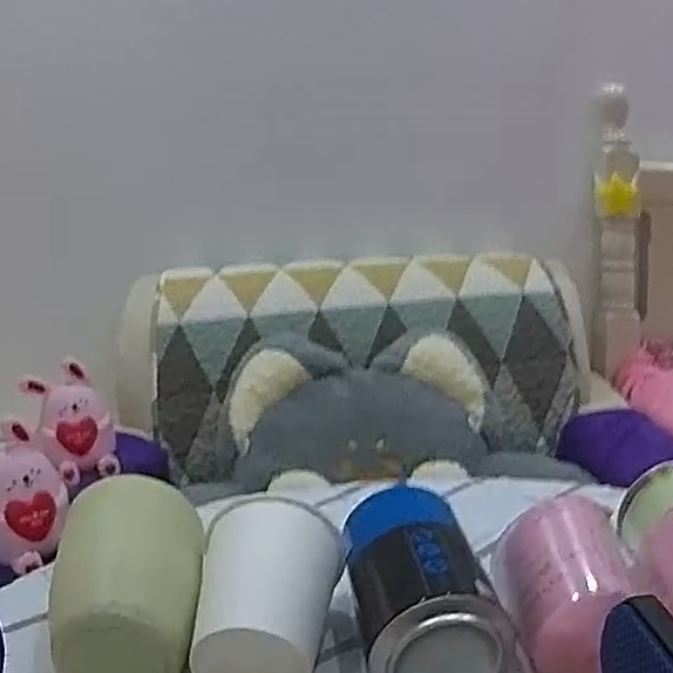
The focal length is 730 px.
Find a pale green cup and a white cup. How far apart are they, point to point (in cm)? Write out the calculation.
Pale green cup: at (127, 603), depth ≈ 29.1 cm
White cup: at (264, 603), depth ≈ 29.4 cm
Difference across the image ≈ 5.8 cm
Depth difference = 29.4 - 29.1 = 0.3 cm
Straight-line distance = sqrt(difference across the image^2 + depth difference^2) = sqrt(5.8^2 + 0.3^2) = 5.8 cm
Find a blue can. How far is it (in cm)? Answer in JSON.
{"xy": [422, 605], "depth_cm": 27.6}
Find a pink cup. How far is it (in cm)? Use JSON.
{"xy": [561, 603], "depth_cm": 28.1}
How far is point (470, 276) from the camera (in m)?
1.135
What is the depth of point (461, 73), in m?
1.133
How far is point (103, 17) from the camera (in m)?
1.117
